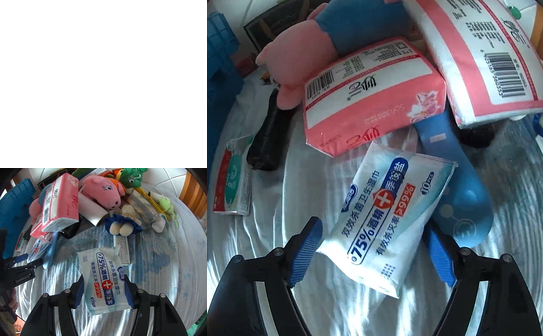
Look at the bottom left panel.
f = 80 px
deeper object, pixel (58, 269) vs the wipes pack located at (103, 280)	Pixel (58, 269)
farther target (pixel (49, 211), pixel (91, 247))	Pixel (91, 247)
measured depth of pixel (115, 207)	15.7 centimeters
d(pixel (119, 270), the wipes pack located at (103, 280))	2.6 centimeters
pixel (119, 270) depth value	10.6 centimeters
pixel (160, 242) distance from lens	15.9 centimeters
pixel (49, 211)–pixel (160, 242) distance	25.2 centimeters
